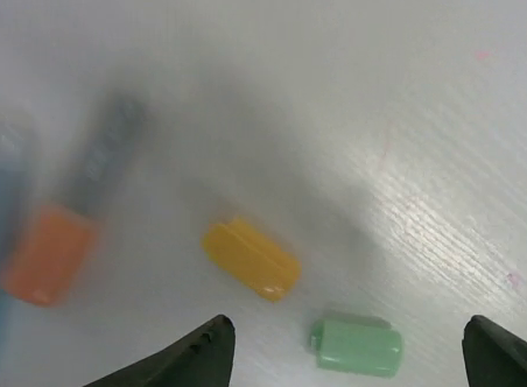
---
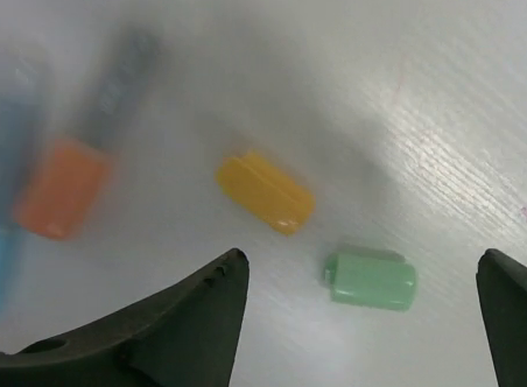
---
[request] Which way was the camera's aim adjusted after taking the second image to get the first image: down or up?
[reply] up
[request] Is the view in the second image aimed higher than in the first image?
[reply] no
